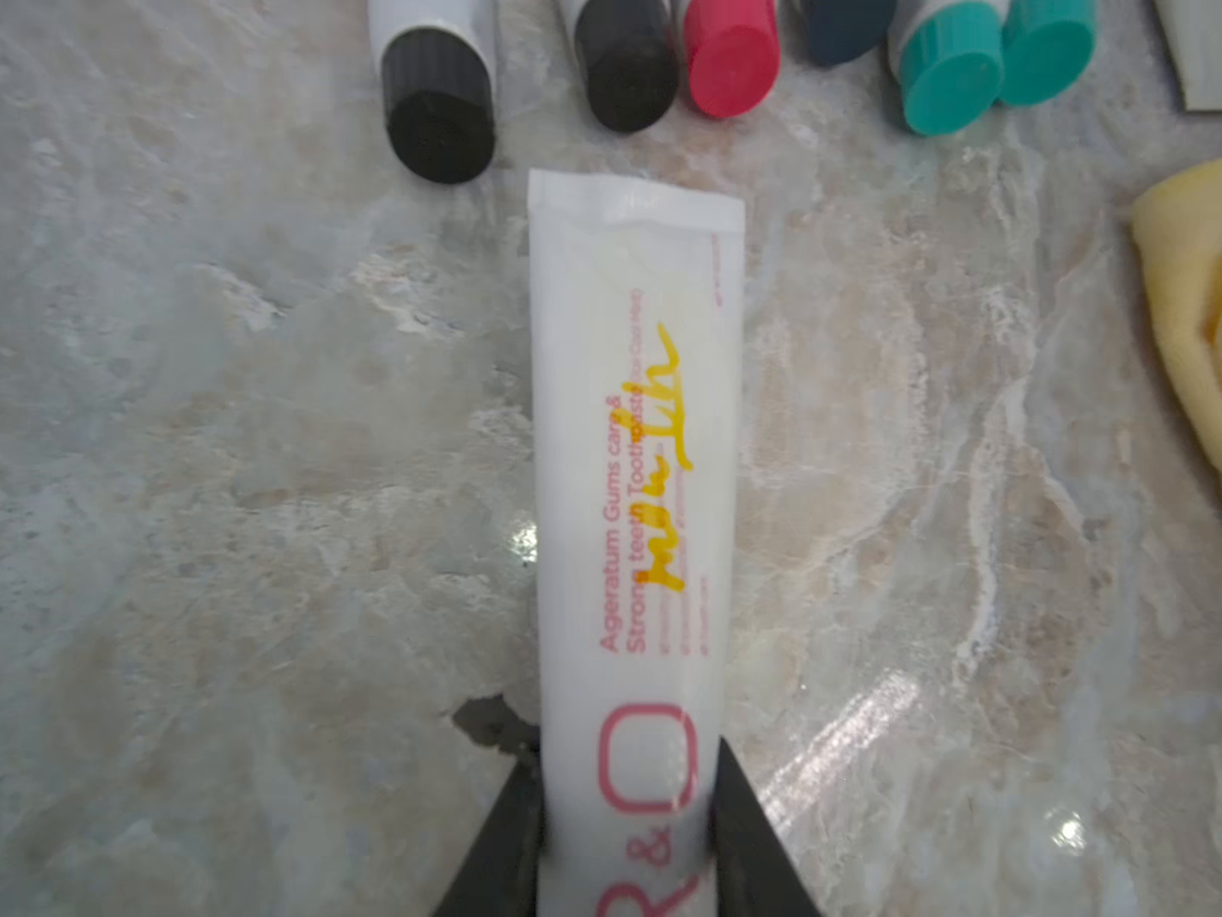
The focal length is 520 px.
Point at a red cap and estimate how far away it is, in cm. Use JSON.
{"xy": [732, 46], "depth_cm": 14.2}
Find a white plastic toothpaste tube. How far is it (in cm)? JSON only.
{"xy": [635, 246], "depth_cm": 7.8}
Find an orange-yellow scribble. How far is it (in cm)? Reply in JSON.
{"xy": [656, 390], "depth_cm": 7.8}
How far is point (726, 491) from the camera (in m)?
0.082
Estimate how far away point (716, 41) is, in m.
0.141
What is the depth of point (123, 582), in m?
0.118
